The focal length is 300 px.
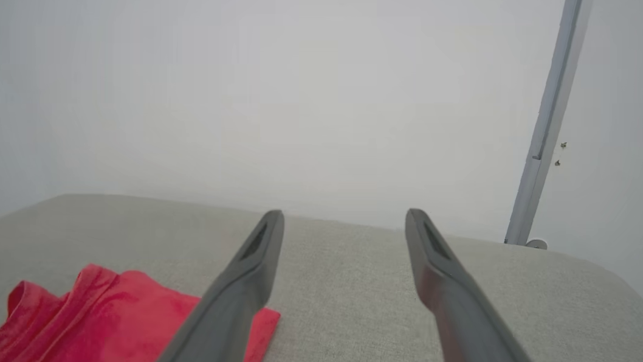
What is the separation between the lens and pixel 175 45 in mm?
594

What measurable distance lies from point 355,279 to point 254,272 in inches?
11.82

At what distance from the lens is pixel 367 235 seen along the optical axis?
1.489 ft

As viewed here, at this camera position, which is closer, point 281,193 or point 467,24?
point 467,24

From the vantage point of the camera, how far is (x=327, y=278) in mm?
363

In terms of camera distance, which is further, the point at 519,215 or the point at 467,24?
the point at 519,215

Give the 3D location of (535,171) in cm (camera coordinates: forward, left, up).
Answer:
(56.5, -42.2, 1.8)

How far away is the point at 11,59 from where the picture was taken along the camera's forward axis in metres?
0.677

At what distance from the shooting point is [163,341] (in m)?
0.251

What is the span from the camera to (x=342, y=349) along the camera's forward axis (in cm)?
28.3

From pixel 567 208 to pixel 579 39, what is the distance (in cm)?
33.6

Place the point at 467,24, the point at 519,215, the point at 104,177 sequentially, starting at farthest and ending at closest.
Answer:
the point at 104,177, the point at 519,215, the point at 467,24

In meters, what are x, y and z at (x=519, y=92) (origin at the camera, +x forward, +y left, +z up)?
(0.497, -0.348, 0.155)

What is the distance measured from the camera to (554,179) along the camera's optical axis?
57.6cm

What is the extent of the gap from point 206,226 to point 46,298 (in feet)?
0.804

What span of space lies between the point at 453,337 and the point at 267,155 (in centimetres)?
61.2

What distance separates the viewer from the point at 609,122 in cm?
51.1

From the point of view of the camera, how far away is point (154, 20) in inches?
22.79

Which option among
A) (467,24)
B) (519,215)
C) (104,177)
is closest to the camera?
(467,24)

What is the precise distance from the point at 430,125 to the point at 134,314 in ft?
1.702

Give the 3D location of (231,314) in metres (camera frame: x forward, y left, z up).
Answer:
(0.073, 0.021, -0.031)

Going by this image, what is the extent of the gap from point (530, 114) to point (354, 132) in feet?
1.056
